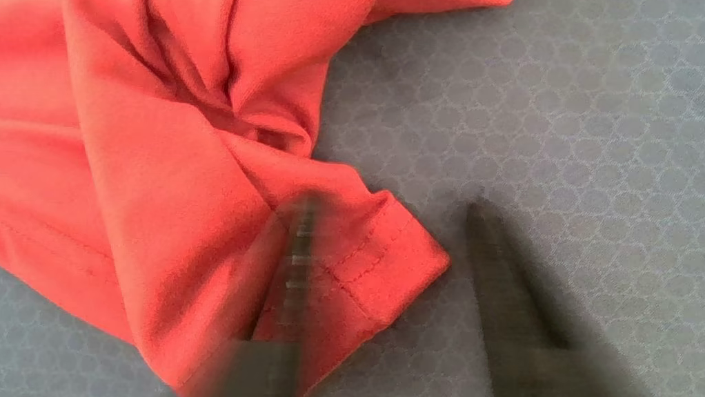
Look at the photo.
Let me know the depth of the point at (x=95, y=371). 143 mm
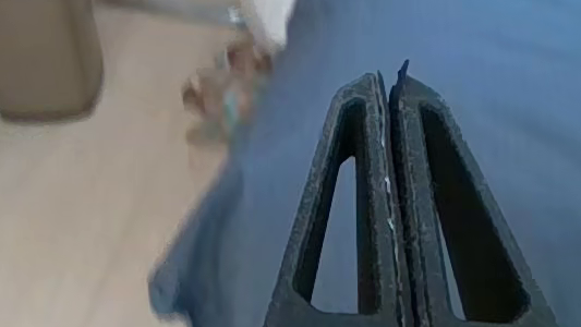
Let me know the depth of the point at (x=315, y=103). 437 mm
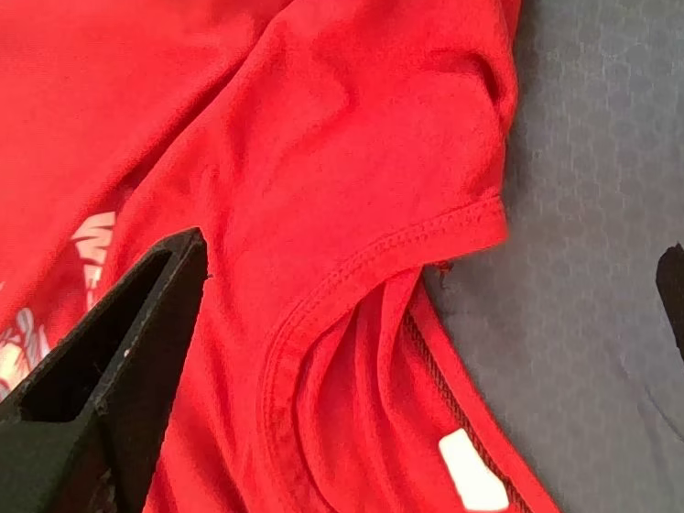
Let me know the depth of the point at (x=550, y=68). 182 mm
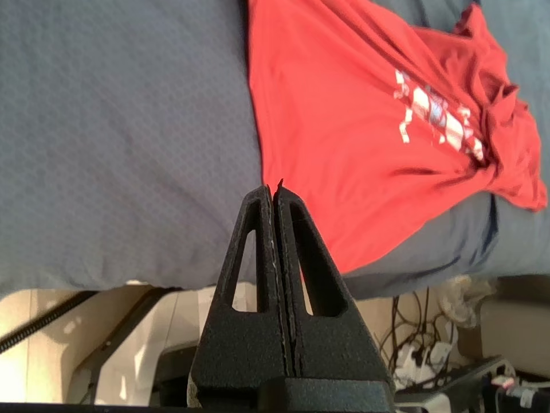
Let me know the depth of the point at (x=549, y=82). 823 mm
